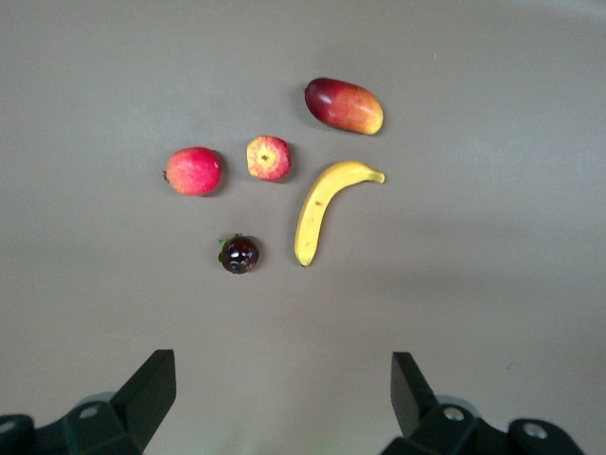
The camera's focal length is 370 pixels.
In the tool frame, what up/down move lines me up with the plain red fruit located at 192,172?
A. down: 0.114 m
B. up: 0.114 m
B. up: 0.114 m
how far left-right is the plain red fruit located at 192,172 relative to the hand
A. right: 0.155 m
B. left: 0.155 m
B. left: 0.155 m
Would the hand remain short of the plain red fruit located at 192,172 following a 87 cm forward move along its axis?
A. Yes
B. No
B. No
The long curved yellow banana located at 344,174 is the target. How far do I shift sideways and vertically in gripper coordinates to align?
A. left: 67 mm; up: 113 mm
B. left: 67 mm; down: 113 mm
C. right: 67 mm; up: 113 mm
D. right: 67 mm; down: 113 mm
C. right: 67 mm; up: 113 mm
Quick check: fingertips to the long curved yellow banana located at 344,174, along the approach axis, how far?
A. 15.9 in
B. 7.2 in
A. 15.9 in
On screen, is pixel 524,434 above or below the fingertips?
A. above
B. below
B. below
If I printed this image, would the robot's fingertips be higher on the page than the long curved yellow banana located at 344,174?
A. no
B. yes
A. no
